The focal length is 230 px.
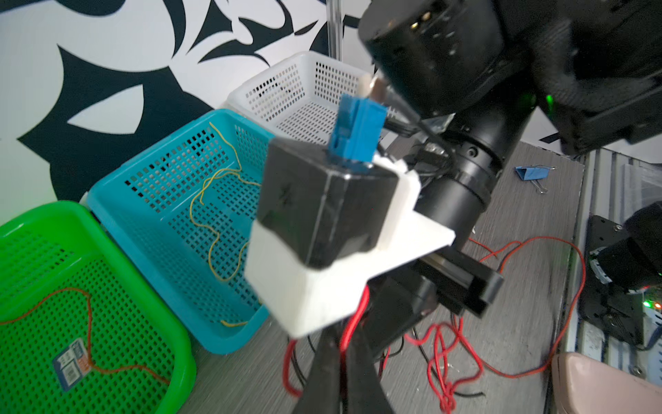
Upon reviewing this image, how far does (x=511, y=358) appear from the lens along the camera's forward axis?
324mm

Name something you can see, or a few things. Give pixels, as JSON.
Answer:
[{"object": "yellow cable", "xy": [209, 256]}]

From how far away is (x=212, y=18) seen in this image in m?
0.46

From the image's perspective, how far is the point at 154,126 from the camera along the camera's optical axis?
45.7cm

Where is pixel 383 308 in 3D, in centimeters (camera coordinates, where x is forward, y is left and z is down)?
(12.4, -2.5, 5.5)

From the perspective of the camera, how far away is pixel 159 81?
435 millimetres

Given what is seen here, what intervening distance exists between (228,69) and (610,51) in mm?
609

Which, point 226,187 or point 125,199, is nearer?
point 125,199

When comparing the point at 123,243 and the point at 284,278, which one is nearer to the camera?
the point at 284,278

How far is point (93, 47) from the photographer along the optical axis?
34.8 centimetres

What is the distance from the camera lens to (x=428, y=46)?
0.10 metres

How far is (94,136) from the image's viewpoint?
39.1cm

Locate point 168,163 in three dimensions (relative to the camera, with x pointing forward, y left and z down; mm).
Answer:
(429, 313, -62)

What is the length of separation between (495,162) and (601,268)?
16.53 inches

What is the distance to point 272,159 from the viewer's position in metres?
0.07

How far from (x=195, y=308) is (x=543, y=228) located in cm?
58.4

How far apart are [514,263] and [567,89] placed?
0.38 metres

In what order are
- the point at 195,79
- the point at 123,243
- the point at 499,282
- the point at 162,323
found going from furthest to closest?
the point at 195,79, the point at 123,243, the point at 162,323, the point at 499,282
